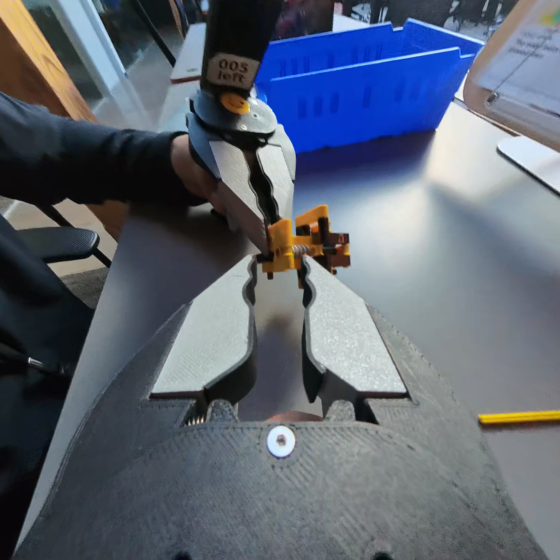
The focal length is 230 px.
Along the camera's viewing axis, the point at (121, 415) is 5.8 cm out.
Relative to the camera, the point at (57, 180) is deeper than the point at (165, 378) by 24.1 cm.
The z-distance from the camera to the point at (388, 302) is 21.3 cm.
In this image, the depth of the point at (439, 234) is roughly 25.5 cm.
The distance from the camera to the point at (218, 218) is 30.9 cm.
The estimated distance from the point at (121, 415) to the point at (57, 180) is 39.0 cm.
